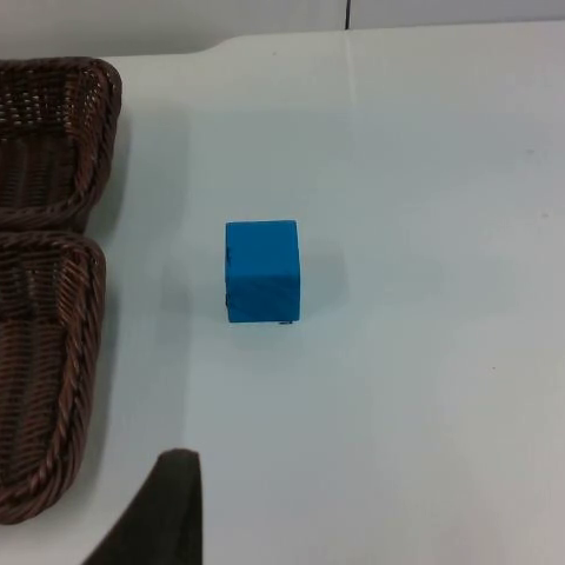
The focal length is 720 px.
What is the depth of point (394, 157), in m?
0.589
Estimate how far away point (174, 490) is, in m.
0.099
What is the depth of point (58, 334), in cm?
47.5
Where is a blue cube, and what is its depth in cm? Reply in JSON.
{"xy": [263, 271], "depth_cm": 45.2}
